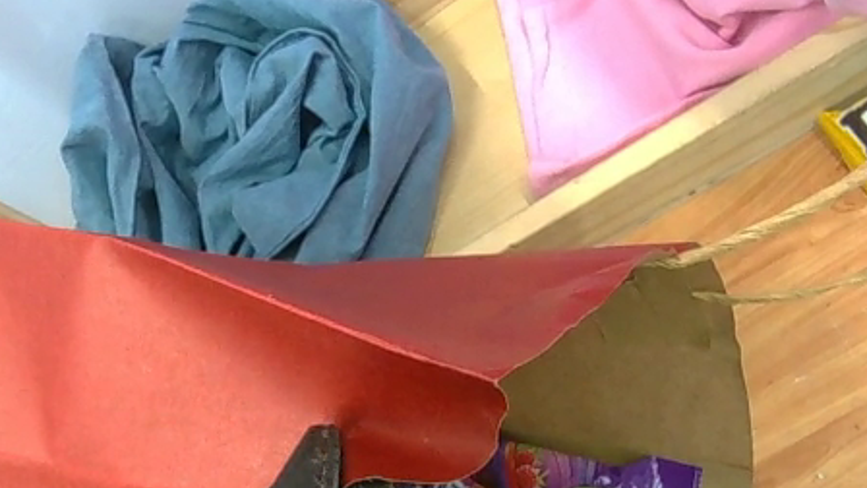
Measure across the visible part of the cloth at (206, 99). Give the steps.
Physical size ~ 23.8 cm
Edge pixels: (76, 78), (448, 140)
Size in pixels = sqrt((448 - 76)**2 + (140 - 78)**2) = 377 px
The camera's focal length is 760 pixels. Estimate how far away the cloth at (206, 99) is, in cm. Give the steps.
Distance from the camera = focal length * physical size / size in pixels = 760 * 23.8 / 377 = 48.0 cm
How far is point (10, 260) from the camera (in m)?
0.173
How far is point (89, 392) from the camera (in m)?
0.160
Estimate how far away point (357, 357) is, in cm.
14.2
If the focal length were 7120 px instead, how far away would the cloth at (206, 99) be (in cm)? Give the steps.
Distance from the camera = focal length * physical size / size in pixels = 7120 * 23.8 / 377 = 449.5 cm
